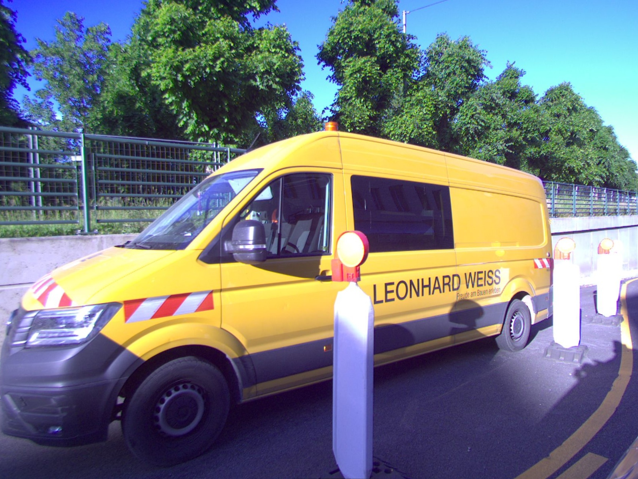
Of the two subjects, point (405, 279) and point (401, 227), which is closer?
point (405, 279)

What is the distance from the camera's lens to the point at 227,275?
2.92 metres

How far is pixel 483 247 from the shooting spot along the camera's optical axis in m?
4.78

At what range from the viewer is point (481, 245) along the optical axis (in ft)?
15.7

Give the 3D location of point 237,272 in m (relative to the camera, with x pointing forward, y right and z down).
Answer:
(2.98, -0.60, 0.24)

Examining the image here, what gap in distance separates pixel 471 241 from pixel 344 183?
78.0 inches

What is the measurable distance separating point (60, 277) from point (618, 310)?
8623mm

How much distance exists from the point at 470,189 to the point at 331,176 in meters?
2.14

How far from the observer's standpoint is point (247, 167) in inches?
132

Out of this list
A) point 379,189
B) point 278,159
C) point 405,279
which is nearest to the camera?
point 278,159

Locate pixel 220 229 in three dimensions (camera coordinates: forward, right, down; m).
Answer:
(2.94, -0.72, -0.07)

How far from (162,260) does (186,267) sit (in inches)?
6.1

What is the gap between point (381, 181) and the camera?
13.3ft

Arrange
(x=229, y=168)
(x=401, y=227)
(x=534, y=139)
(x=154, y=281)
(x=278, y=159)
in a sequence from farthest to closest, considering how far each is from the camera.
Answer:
(x=534, y=139)
(x=401, y=227)
(x=229, y=168)
(x=278, y=159)
(x=154, y=281)

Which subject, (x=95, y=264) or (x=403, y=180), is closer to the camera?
(x=95, y=264)

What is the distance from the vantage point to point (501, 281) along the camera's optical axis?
4995 mm

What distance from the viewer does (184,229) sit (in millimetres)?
3033

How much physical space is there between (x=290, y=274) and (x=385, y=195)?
1399 millimetres

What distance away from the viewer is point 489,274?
4.84 meters

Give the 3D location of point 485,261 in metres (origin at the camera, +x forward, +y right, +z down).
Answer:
(4.81, 2.06, 0.26)

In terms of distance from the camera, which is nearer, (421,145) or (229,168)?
(229,168)

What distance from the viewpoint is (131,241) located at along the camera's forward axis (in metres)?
3.56

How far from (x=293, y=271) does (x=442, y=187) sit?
218 cm
